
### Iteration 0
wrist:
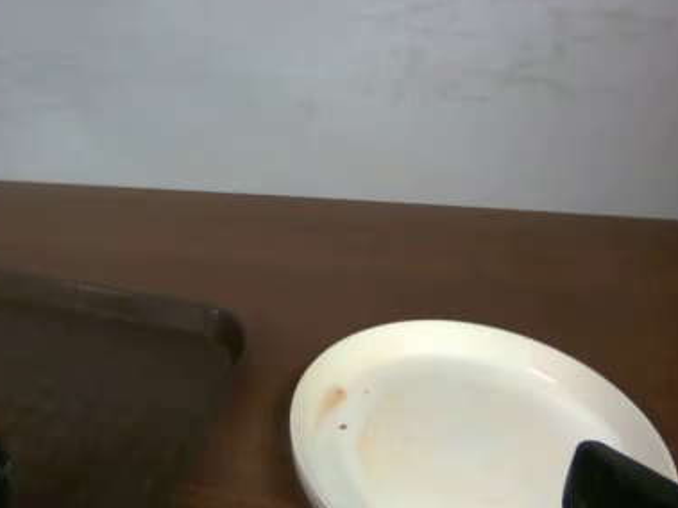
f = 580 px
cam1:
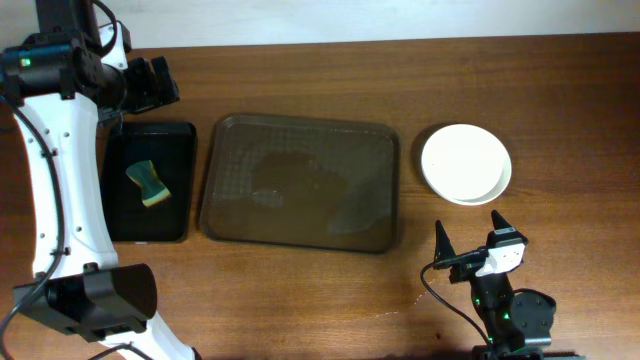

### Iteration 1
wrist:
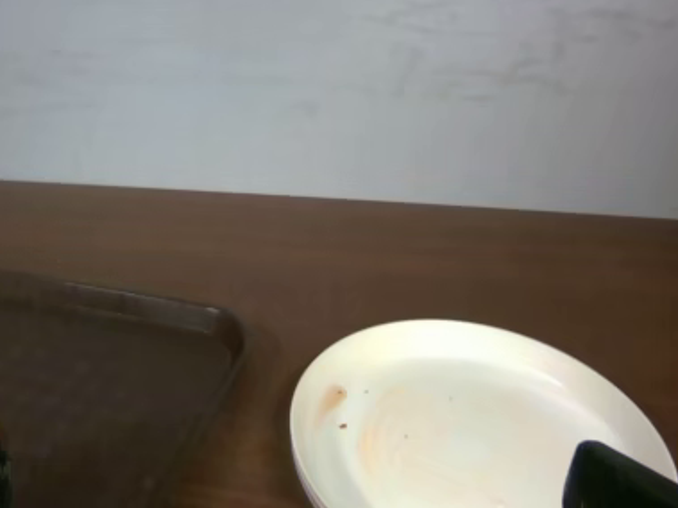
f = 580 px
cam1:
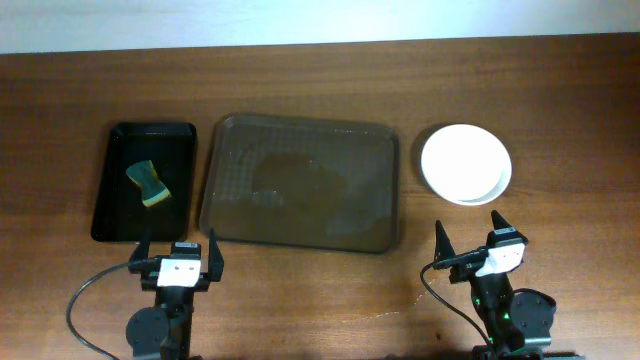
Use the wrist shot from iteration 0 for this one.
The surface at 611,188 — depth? 23.8 inches.
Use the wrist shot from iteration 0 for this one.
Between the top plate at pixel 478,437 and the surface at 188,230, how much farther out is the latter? 9.2 inches.
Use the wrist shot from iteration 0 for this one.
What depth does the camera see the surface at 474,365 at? 14.5 inches.
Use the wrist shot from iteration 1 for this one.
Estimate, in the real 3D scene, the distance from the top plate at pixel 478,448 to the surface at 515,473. 0.9 inches.
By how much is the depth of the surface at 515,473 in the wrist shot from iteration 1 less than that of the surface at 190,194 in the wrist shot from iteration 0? 13.0 inches.
